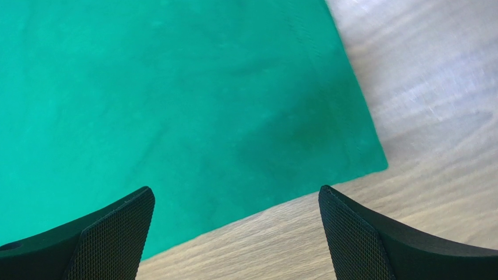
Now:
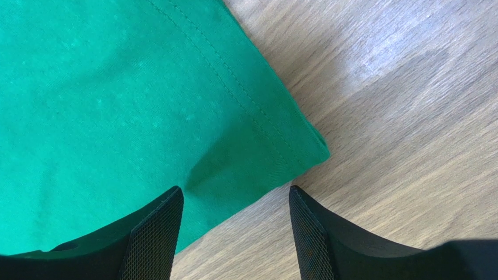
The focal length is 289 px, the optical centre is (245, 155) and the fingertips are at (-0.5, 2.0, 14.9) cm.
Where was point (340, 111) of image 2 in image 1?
[402, 139]
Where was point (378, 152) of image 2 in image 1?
[422, 175]
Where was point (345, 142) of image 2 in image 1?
[399, 162]
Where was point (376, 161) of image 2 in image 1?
[419, 182]
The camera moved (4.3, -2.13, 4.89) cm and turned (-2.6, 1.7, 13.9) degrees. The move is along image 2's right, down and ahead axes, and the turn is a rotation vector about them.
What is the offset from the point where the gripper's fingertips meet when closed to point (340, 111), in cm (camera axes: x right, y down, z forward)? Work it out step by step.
Match in image 1: (402, 139)
Lens distortion: small
Without the rotation = (402, 139) rotated by (2.6, -1.7, -13.9) degrees = (382, 90)
Parallax in x = 382 - 340 = 42 px
Pixels from centre = 382 - 245 = 137 px
Depth = (focal length × move right - pixels from centre × move ahead) / parallax = (289 × 4.3 - 137 × 4.89) / 42 = (1242.7 - 669.93) / 42 = 572.77 / 42 = 13.6 cm
Right of the camera = (x - centre x) × depth / focal length = (340 - 245) × 13.6 / 289 = 4.5 cm
Down from the camera = (y - centre y) × depth / focal length = (111 - 155) × 13.6 / 289 = -2.1 cm
Offset = (right, down, depth) - fingertips = (4.5, -2.1, 13.6) - (-0.5, 2.0, 14.9) = (5.0, -4.1, -1.3) cm
Between the fingers? no
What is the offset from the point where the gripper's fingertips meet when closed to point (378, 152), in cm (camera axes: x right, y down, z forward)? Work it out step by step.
Match in image 1: (422, 175)
Lens distortion: small
Without the rotation = (422, 175) rotated by (2.6, -1.7, -13.9) degrees = (409, 120)
Parallax in y = 120 - 152 = -32 px
Pixels from centre = 120 - 155 = -35 px
Depth = (focal length × move down - pixels from centre × move ahead) / parallax = (289 × (-2.13) - (-35) × 4.89) / (-32) = (-615.57 - (-171.15)) / (-32) = -444.42 / (-32) = 13.9 cm
Right of the camera = (x - centre x) × depth / focal length = (378 - 245) × 13.9 / 289 = 6.4 cm
Down from the camera = (y - centre y) × depth / focal length = (152 - 155) × 13.9 / 289 = -0.1 cm
Offset = (right, down, depth) - fingertips = (6.4, -0.1, 13.9) - (-0.5, 2.0, 14.9) = (6.9, -2.1, -1.0) cm
Between the fingers? no
